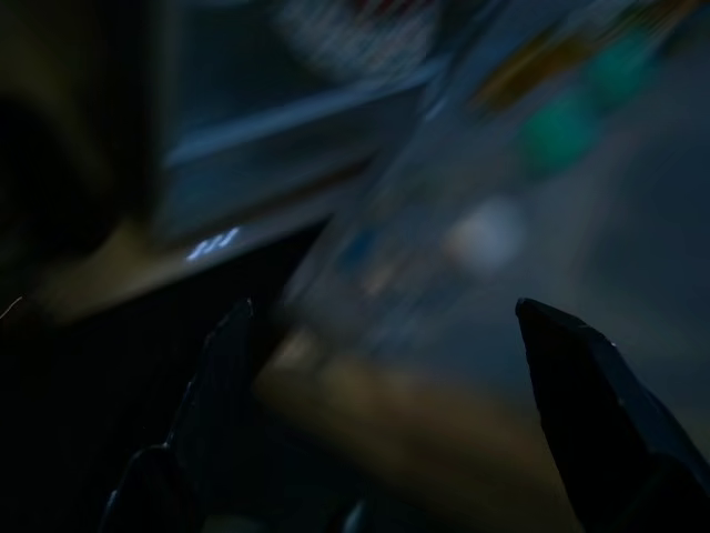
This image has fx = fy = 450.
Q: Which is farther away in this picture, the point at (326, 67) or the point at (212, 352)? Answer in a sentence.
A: Between the point at (326, 67) and the point at (212, 352), the more distant from the lens is the point at (326, 67).
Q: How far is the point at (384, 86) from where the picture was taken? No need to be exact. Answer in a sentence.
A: As far as I can tell, the point at (384, 86) is 434 mm from the camera.
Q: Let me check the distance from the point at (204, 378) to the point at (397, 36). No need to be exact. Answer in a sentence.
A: The distance separating the point at (204, 378) and the point at (397, 36) is roughly 408 mm.
